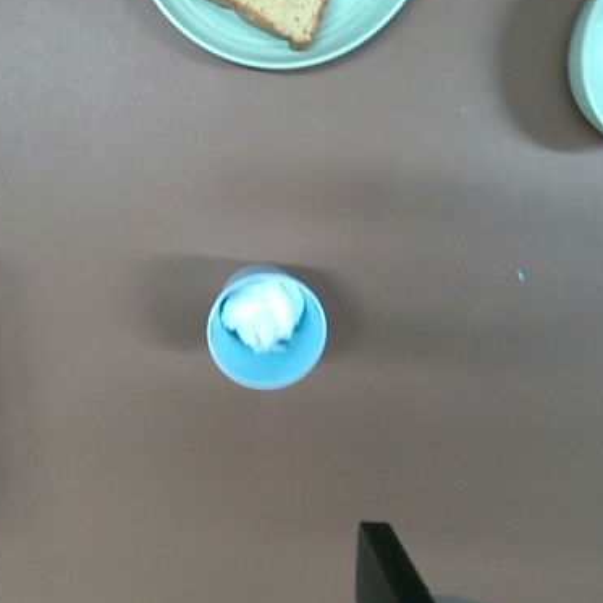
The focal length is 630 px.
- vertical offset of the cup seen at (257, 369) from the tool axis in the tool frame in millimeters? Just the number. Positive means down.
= -4
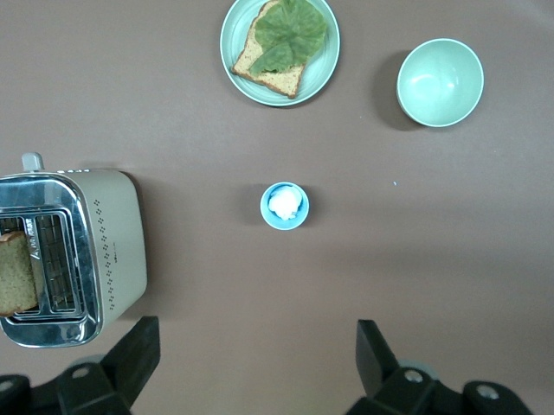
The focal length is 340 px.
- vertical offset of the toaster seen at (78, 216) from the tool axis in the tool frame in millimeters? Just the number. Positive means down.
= -30
